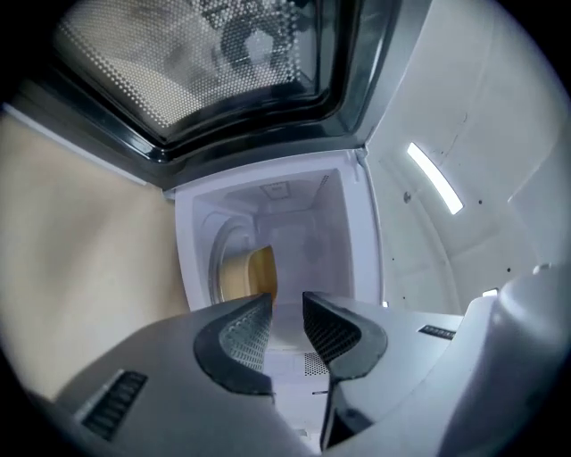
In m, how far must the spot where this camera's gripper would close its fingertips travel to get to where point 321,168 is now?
0.12

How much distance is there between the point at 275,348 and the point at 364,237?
24.7 cm

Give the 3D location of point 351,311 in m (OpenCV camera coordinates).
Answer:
(0.040, 0.052, 0.070)

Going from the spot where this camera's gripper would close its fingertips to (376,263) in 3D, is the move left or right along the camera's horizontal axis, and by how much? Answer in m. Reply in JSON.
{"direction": "right", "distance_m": 0.084}

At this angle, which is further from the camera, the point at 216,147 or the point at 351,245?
the point at 351,245

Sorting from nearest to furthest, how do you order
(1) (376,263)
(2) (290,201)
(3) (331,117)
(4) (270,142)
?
(3) (331,117) < (4) (270,142) < (1) (376,263) < (2) (290,201)

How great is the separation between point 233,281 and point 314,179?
0.548 ft

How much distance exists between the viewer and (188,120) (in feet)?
0.25

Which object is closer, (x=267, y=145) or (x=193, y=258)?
(x=267, y=145)

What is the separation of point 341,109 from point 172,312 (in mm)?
272

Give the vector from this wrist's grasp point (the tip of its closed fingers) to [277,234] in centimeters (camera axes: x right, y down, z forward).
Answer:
(-3.5, -3.2, 28.9)

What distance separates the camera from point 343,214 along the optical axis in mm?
136

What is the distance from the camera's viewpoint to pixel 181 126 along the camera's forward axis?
78mm

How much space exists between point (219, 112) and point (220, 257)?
178 mm

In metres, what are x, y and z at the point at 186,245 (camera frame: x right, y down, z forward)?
(-0.124, 0.022, 0.144)

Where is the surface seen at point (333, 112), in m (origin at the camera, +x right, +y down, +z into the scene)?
(0.033, -0.081, 0.075)

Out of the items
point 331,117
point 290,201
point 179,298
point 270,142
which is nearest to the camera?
point 331,117

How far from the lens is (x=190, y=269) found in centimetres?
14.3

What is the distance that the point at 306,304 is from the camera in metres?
0.10

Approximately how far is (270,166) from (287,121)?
5.4cm

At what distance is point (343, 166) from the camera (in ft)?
0.42

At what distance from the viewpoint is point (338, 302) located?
3.51 inches

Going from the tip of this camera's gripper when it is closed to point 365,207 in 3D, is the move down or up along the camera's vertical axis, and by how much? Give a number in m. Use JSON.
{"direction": "up", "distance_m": 0.073}

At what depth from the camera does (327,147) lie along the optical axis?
0.11m

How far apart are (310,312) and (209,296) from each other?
0.13 meters

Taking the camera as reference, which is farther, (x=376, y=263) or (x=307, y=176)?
(x=307, y=176)

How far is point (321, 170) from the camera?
0.13 meters
